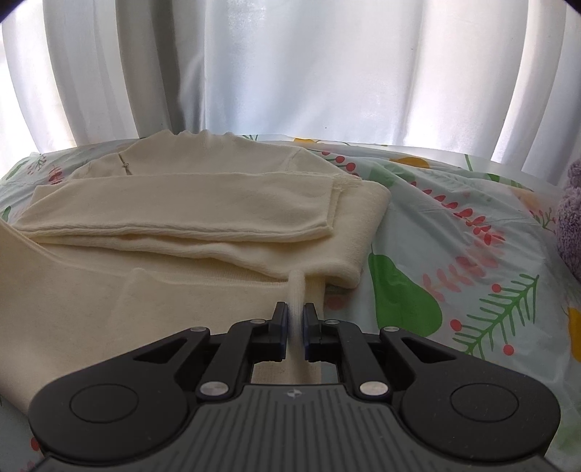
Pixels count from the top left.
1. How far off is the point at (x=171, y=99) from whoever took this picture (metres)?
0.386 m
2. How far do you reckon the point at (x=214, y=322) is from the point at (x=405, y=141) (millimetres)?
413 mm
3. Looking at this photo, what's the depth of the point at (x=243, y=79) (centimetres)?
36.0 cm
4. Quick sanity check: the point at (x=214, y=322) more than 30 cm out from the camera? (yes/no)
no
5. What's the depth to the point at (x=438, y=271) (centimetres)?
20.6 cm
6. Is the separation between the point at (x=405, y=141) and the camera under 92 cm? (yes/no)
yes
